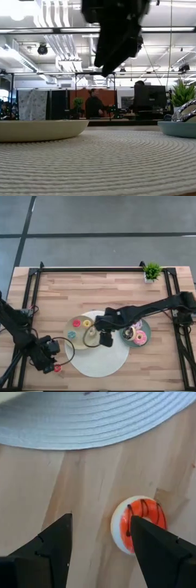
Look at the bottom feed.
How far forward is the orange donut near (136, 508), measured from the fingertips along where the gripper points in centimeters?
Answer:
3.5 centimetres
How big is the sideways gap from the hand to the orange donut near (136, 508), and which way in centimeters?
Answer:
2.9 centimetres to the right
